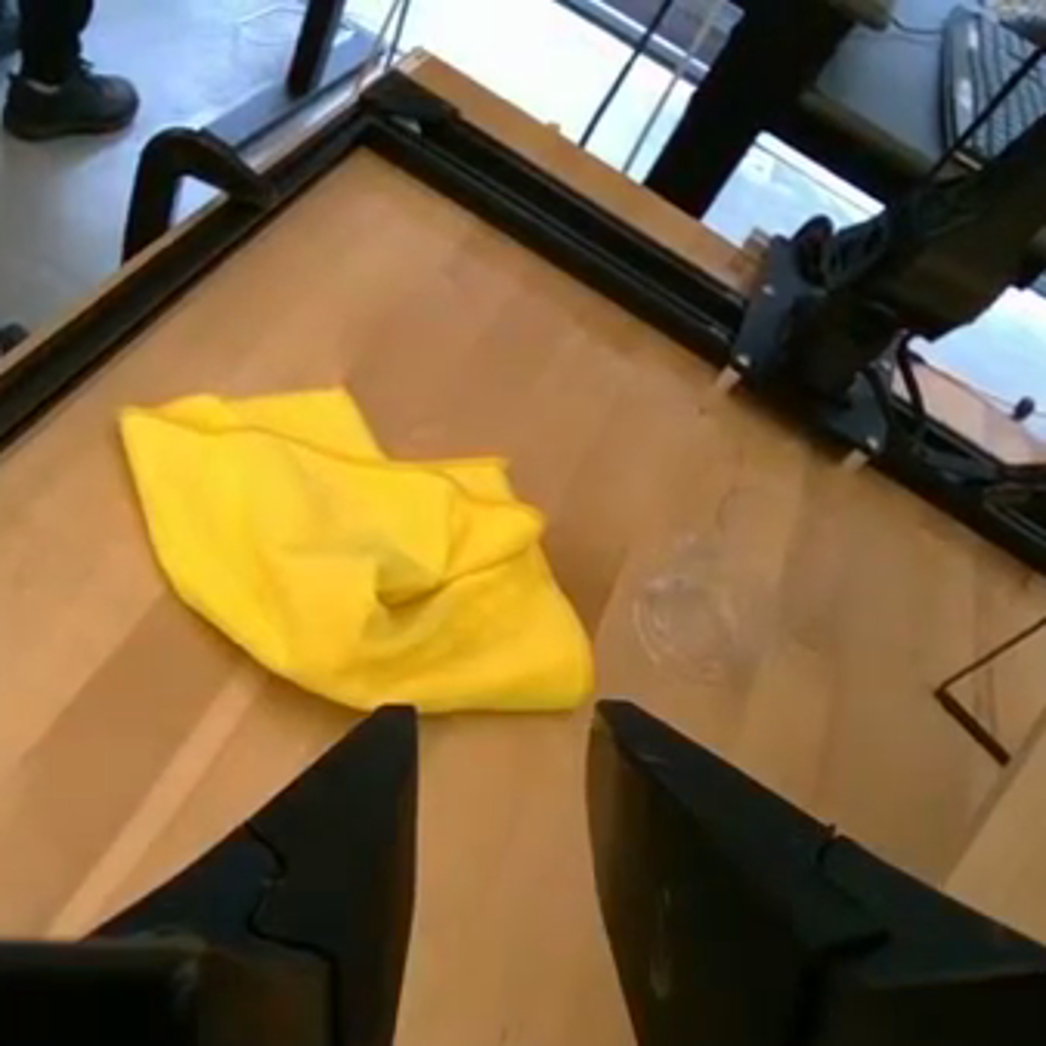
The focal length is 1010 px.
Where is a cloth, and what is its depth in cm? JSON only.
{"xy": [357, 561], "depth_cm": 42.7}
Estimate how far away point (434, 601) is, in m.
0.479
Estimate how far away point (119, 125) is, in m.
1.944
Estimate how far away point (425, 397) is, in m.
0.589
